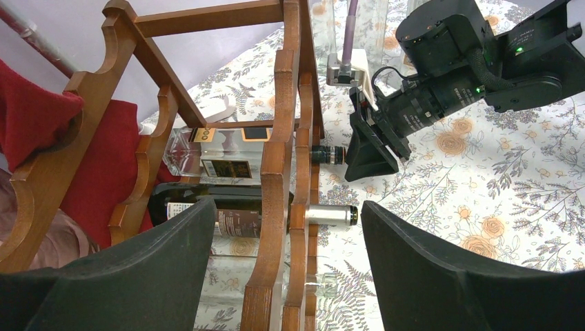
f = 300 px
In the wrist camera image, does the rack located at (43, 176) need to be moved right or left to be at the wine bottle located at (212, 153)? -> right
Destination is the rack located at (43, 176). Moving the wine bottle located at (212, 153) there: closer to the camera or farther from the camera? -> closer
